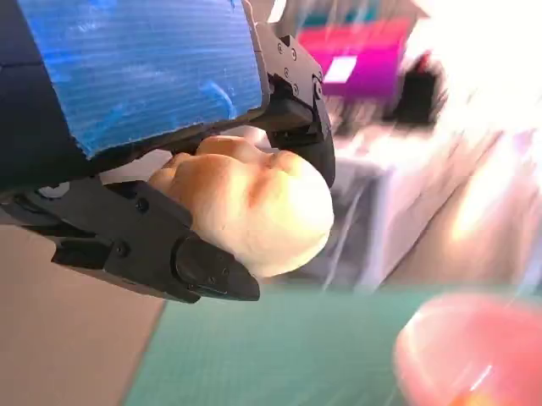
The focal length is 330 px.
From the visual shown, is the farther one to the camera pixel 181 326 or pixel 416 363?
pixel 181 326

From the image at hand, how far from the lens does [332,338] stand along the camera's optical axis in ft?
1.375

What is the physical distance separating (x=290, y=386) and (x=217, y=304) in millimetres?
170

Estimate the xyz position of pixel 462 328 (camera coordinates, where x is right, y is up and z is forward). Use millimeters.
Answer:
(189, -121, 322)

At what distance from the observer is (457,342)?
31.9 cm

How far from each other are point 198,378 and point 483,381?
27.9 centimetres

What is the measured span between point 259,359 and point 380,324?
0.589 feet

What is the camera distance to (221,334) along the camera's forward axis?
0.415 meters

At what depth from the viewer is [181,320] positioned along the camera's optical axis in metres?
0.438

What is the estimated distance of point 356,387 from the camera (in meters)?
0.345

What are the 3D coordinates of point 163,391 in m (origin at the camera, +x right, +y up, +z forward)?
(-0.106, -0.186, 0.330)

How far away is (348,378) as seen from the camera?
14.06 inches

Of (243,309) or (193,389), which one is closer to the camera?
(193,389)

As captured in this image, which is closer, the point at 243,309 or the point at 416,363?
the point at 416,363

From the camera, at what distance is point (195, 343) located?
396 mm

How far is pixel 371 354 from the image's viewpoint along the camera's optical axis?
0.395m

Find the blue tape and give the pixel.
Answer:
(145, 68)

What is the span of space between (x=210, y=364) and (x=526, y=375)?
0.306 metres
